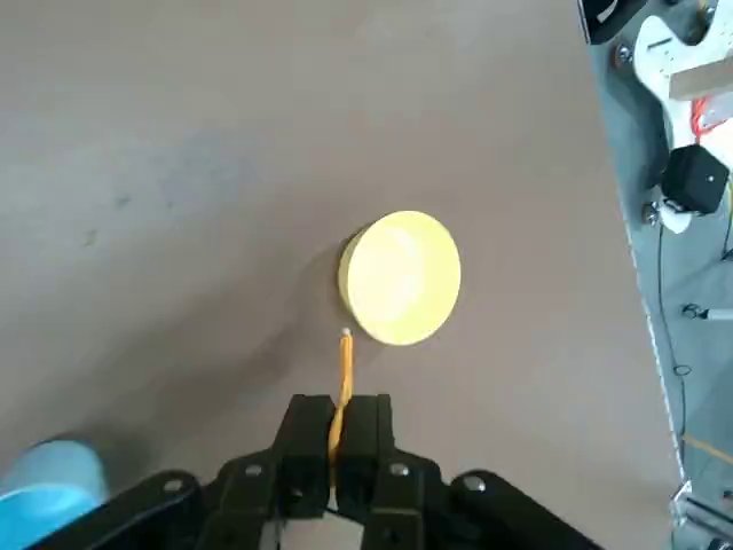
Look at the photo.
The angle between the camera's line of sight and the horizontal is 61°.
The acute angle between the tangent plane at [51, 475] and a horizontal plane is 82°.
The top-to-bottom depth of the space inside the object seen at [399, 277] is 0.043 metres.
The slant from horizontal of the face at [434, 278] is 68°.
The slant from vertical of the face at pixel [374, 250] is 86°.
